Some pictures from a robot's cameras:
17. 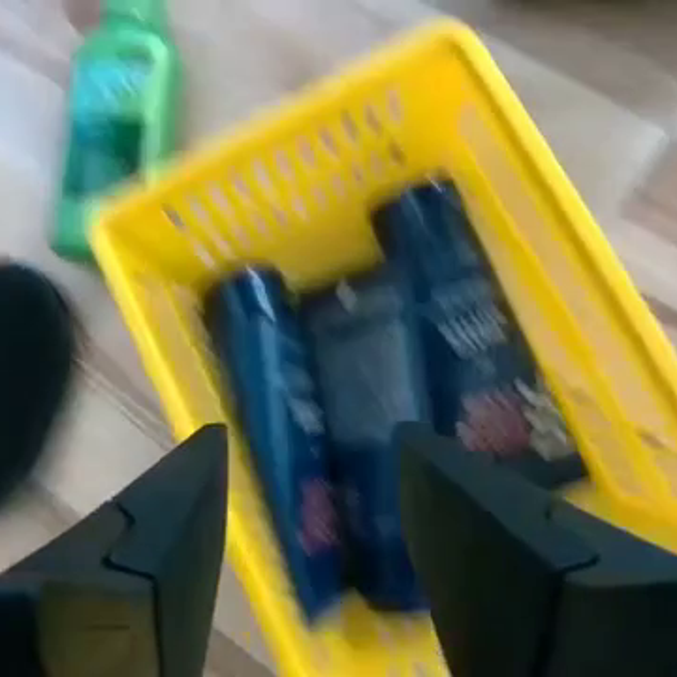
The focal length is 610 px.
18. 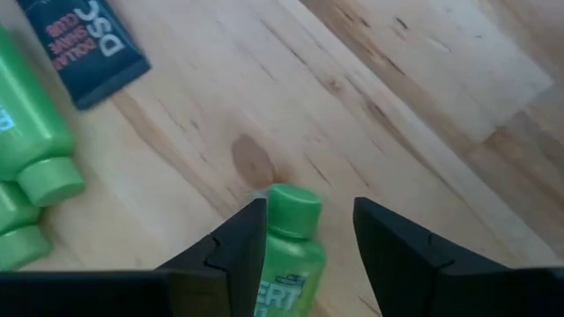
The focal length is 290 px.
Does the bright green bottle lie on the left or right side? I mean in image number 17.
left

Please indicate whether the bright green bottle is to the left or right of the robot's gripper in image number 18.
left

